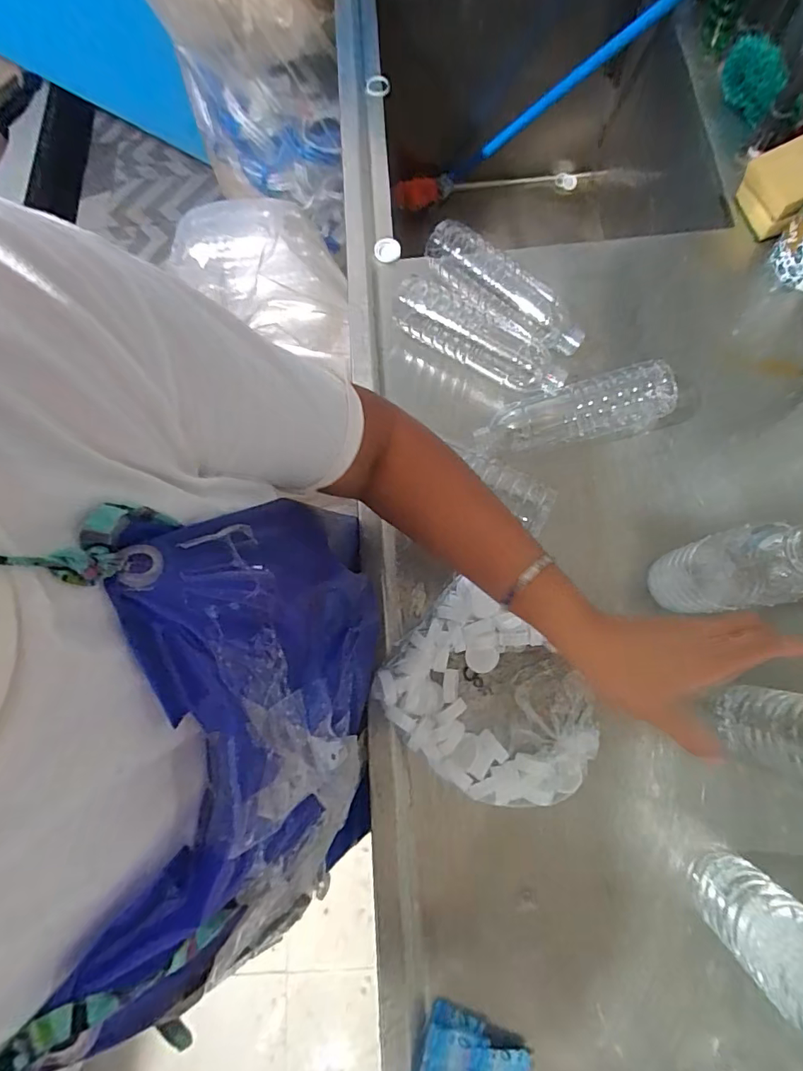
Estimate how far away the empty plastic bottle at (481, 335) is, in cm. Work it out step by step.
Opposite edges: (396, 292), (563, 385)
Physical size ≈ 21.8 cm
Size in pixels = √((563 − 396)² + (385 − 292)²) = 191 px
Focal length ≈ 470 px
Depth = focal length × physical size / size in pixels = 470 × 21.8 / 191 = 53.6 cm
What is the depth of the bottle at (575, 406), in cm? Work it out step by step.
Opposite edges: (473, 440), (679, 388)
Physical size ≈ 22.4 cm
Size in pixels = √((679 − 473)² + (440 − 388)²) = 212 px
Depth = focal length × physical size / size in pixels = 470 × 22.4 / 212 = 49.7 cm
